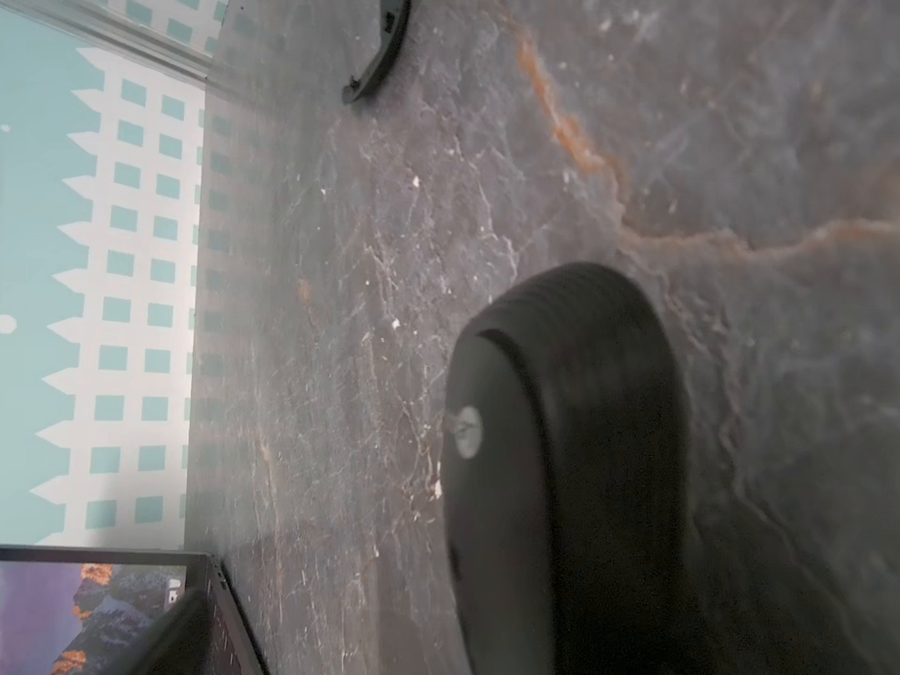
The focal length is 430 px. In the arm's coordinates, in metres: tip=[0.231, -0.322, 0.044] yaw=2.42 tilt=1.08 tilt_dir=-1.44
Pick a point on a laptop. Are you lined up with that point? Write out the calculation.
Laptop: at (89, 656)
Going straight down, the gripper lands at: (514, 579)
Offset right in the picture ≈ -0.385 m
Offset up in the picture ≈ -0.131 m
Picture right, in the arm's axes = (cos(yaw), sin(yaw)) = (cos(2.42), sin(2.42)) = (-0.751, 0.661)
Picture up, in the arm's axes = (-sin(yaw), cos(yaw)) = (-0.661, -0.751)
Move = offset right × picture right + offset up × picture up = -0.385 × (-0.751, 0.661) + (-0.131) × (-0.661, -0.751) = (0.376, -0.156) m
Target = tip + move = (0.231, -0.322) + (0.376, -0.156) = (0.607, -0.478) m
Length of the move = √(0.376² + (-0.156)²) = 0.407 m
Lined up (within 0.02 m)? 0.407 ≥ 0.02, so no
